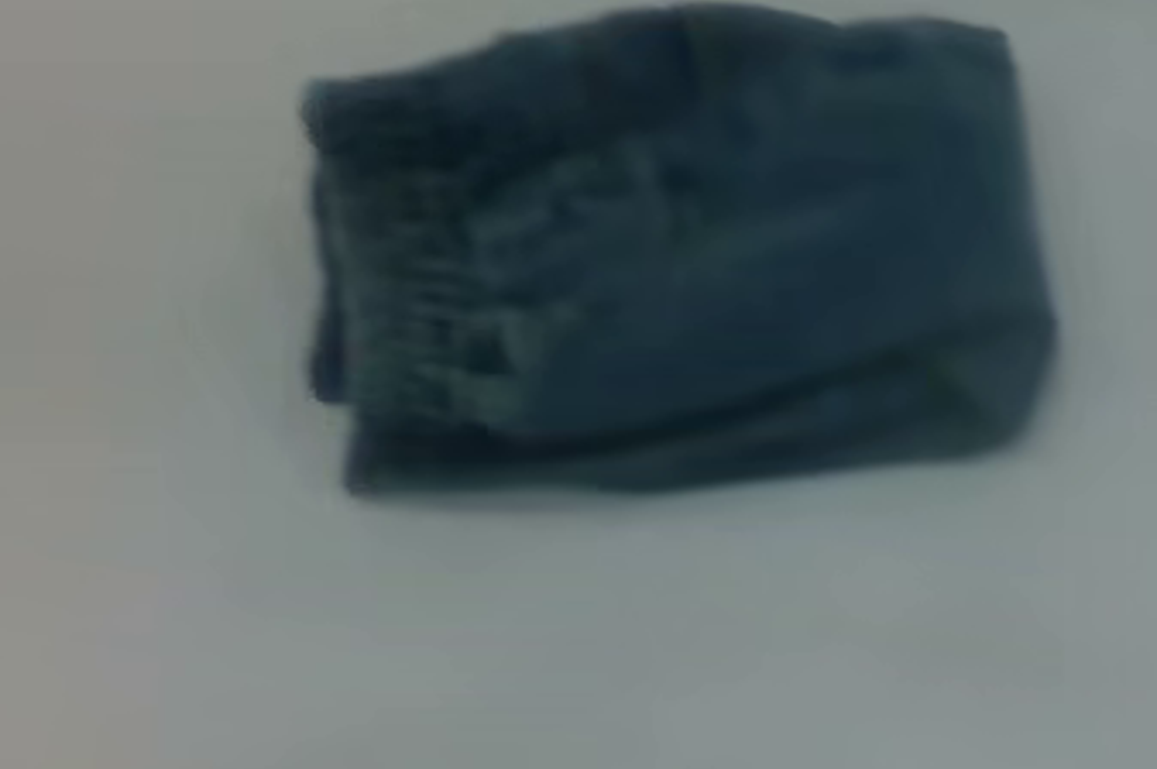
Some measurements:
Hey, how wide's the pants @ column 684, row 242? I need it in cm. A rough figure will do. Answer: 26cm
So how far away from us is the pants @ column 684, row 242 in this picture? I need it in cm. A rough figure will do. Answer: 73cm
